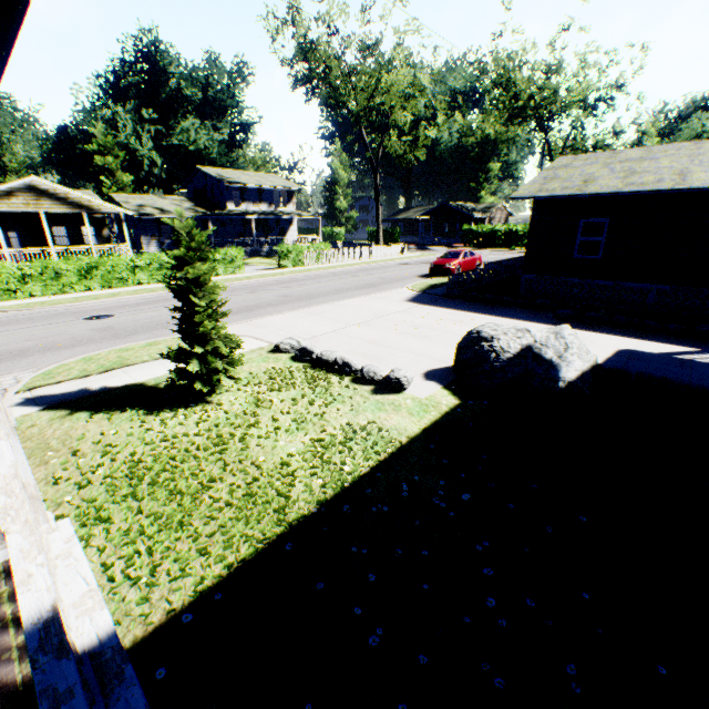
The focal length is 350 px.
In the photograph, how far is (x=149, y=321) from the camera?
13.7m

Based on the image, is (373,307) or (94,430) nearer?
(94,430)

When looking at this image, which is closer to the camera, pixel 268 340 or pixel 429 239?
pixel 268 340

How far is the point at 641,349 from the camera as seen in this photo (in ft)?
33.3

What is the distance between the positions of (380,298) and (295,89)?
34425 mm

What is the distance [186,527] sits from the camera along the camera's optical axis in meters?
4.28

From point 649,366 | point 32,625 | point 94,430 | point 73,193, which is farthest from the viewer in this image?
point 73,193

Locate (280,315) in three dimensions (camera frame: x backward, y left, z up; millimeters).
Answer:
(-14352, 2982, 1592)

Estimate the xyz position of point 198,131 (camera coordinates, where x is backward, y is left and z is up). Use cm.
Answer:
(-4744, 2083, 2987)

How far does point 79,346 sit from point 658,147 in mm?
24853

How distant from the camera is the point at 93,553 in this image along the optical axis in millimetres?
3971

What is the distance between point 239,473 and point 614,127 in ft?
219

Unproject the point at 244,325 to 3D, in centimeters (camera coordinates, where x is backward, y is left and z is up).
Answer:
(-1294, 402, 107)

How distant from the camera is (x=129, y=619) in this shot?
10.9 feet

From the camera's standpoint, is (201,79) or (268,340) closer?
(268,340)

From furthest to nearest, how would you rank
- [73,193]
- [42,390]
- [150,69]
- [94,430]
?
[150,69], [73,193], [42,390], [94,430]

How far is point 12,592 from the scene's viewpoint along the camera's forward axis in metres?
2.55

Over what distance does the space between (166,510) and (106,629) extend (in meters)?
2.48

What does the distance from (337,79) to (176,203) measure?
72.4 ft

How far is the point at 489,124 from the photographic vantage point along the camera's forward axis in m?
74.2

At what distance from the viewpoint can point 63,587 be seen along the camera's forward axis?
2445 mm

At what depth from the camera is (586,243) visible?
23469 millimetres

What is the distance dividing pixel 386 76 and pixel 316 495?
3994 centimetres
